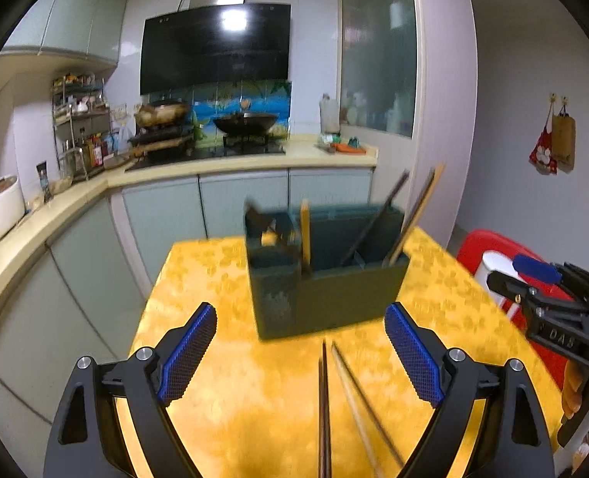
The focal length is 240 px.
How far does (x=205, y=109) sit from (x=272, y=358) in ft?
4.540

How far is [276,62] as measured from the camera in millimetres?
1028

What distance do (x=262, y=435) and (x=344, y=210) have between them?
284mm

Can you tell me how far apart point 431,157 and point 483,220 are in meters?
1.526

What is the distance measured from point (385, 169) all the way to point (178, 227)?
91.5 centimetres

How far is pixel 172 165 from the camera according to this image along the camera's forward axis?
32.83 inches

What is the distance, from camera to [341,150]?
1.013 metres

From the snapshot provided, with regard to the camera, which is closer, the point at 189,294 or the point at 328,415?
the point at 328,415

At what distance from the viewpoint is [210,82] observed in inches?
39.91

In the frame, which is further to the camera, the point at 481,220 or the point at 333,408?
the point at 481,220

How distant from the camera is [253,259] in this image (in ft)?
0.776

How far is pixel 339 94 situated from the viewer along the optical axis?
126.9 cm

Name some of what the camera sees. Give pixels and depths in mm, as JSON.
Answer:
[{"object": "yellow table", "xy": [207, 280], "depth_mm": 415}]

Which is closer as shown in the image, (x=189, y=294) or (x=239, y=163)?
(x=189, y=294)

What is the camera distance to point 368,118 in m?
1.008

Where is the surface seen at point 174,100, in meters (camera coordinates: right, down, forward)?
(-0.579, -0.666, 0.894)

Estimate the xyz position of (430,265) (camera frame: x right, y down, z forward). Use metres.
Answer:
(0.299, 0.058, 0.461)

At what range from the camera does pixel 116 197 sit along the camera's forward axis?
31.79 inches
